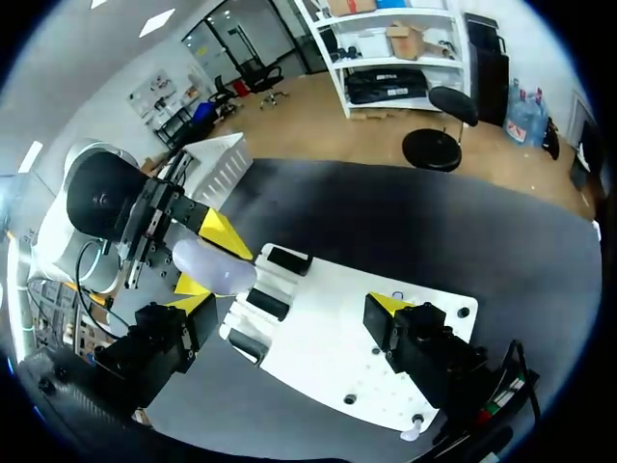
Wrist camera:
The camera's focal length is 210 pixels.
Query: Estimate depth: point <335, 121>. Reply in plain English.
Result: The range from the camera to point <335, 121> is 181.4 cm.
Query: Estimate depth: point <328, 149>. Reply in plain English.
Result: The range from the camera to point <328, 149> is 162.4 cm.
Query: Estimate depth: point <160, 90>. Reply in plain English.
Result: The range from the camera to point <160, 90> is 267.2 cm.
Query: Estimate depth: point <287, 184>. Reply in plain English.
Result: The range from the camera to point <287, 184> is 37.3 cm.
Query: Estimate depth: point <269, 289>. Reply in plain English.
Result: The range from the camera to point <269, 289> is 26.1 cm.
